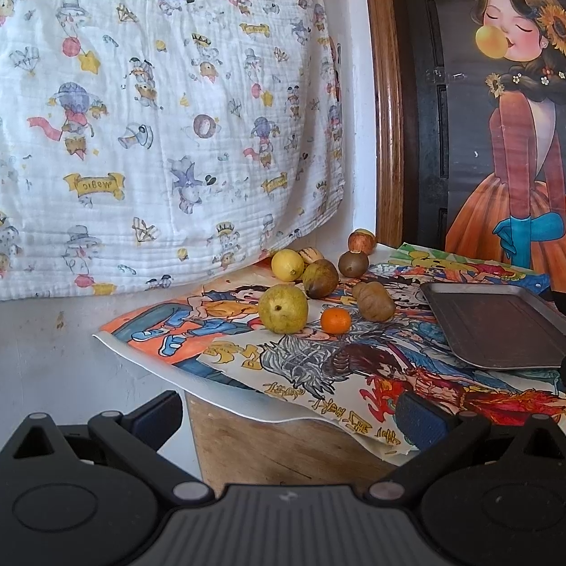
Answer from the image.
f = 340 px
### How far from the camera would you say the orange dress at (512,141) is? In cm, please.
It's 76.1 cm away.

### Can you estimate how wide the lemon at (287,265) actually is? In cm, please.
Around 5.3 cm, I'd say.

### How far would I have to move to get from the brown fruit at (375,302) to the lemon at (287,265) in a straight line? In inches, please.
I get 8.3 in.

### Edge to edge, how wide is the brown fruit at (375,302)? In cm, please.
Just about 4.0 cm.

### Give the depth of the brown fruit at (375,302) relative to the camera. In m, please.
0.375 m from the camera.

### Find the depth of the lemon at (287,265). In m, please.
It's about 0.546 m away.

